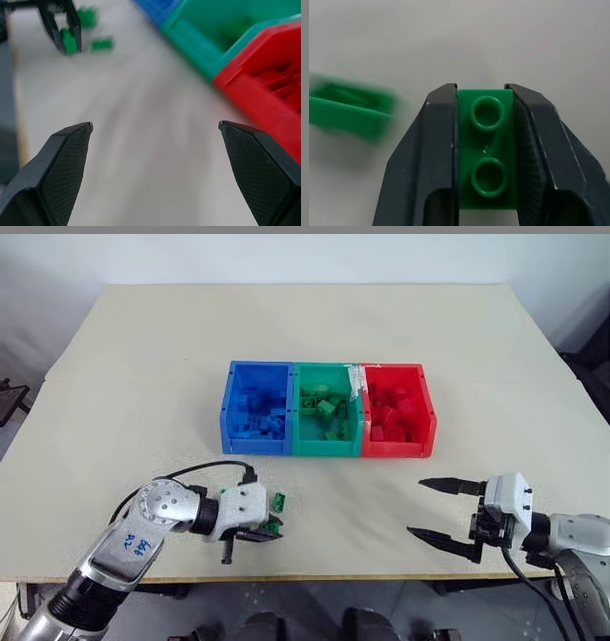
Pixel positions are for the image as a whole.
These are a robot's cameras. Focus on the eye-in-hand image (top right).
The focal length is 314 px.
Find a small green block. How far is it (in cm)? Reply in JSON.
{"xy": [484, 153], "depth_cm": 8.3}
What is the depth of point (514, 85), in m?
0.095
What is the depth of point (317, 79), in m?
0.117
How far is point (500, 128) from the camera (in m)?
0.085
